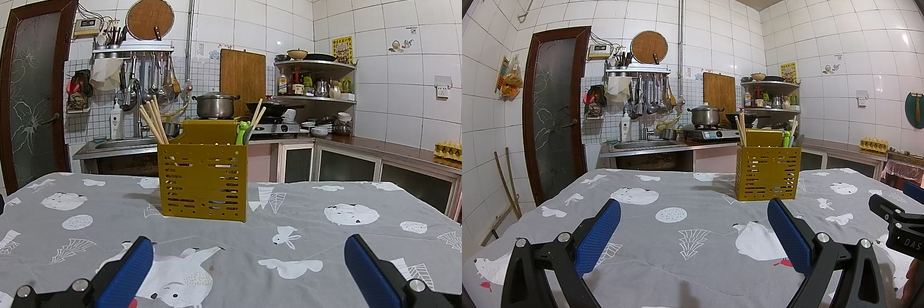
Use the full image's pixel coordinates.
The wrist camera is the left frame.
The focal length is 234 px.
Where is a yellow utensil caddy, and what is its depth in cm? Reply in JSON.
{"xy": [203, 181], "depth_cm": 38.1}
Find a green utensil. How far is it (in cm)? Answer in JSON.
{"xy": [240, 132], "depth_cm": 42.6}
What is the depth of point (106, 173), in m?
1.078
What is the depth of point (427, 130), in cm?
134.0
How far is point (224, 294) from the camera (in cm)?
21.8
